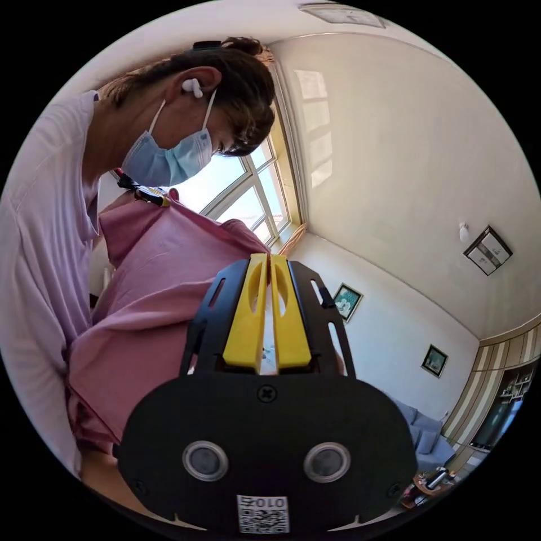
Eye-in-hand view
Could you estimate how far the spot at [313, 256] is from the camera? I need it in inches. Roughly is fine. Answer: 123 in
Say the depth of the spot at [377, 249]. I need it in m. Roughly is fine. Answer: 2.39 m
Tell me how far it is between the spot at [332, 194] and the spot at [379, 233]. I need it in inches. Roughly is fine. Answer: 38 in
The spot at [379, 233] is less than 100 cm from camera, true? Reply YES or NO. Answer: NO
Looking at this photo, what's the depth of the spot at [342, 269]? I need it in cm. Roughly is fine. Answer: 286 cm
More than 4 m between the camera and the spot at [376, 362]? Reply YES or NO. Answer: NO
